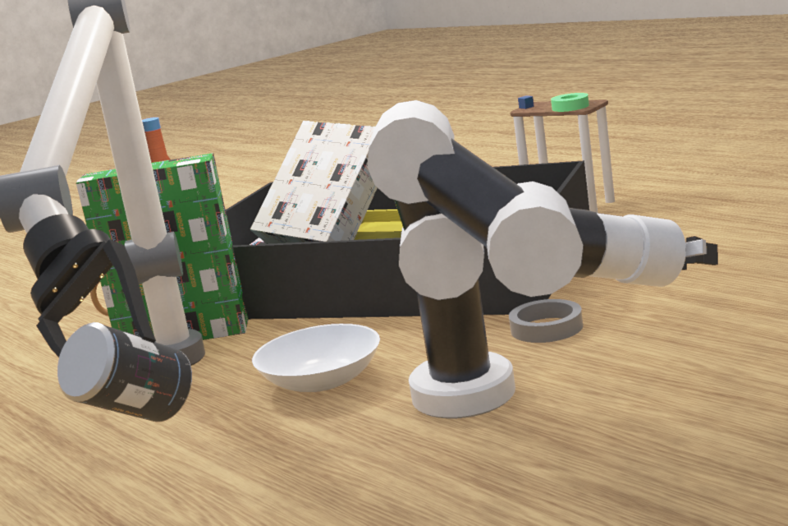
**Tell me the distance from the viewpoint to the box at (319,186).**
The box at (319,186) sits about 1.78 metres away.

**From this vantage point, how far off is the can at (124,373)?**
1.02 metres.

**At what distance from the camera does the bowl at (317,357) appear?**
Approximately 1.54 metres.

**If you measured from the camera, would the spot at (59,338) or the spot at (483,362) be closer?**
The nearer one is the spot at (59,338).

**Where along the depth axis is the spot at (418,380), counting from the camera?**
It's about 1.35 metres away.

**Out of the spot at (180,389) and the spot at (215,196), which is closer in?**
I'd say the spot at (180,389).

